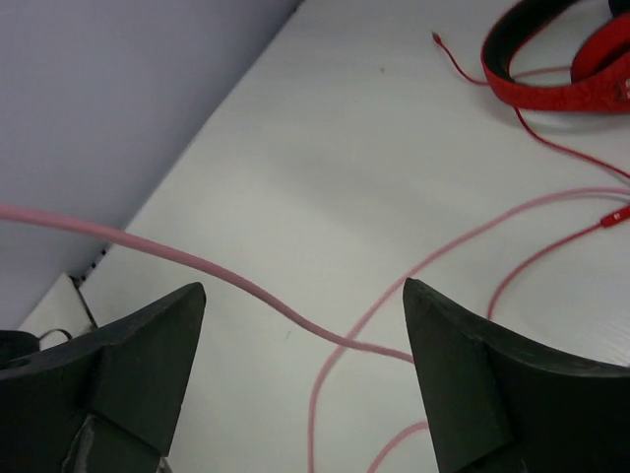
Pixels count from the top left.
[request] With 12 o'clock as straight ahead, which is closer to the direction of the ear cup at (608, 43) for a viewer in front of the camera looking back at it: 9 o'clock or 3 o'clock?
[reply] 9 o'clock.
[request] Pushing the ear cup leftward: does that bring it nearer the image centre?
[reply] Yes.
